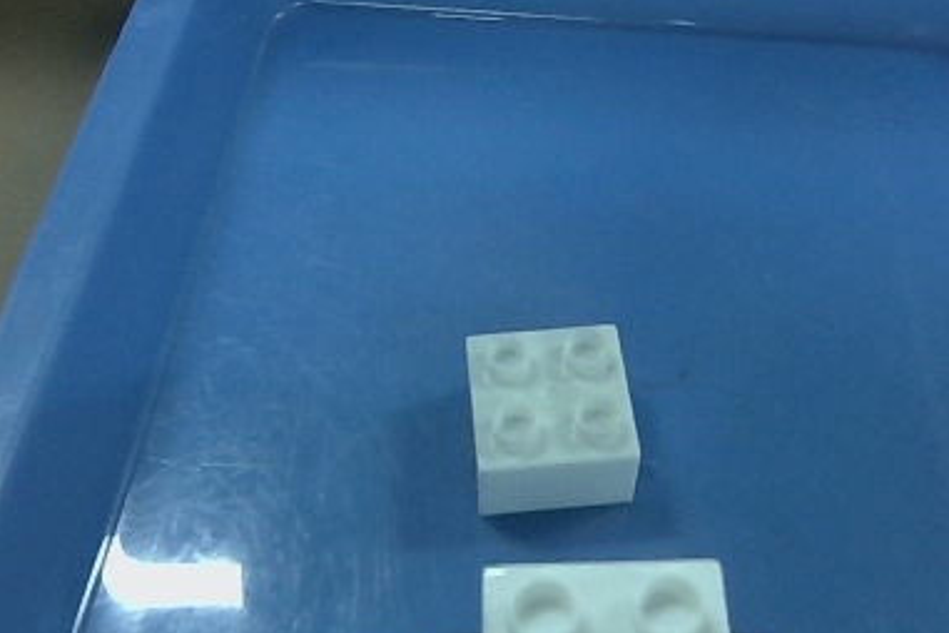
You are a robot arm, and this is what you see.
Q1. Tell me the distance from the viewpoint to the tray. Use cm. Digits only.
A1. 29.7

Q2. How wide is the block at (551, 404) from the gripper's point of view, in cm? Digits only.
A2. 3.1

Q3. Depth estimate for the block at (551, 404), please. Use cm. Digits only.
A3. 23.1

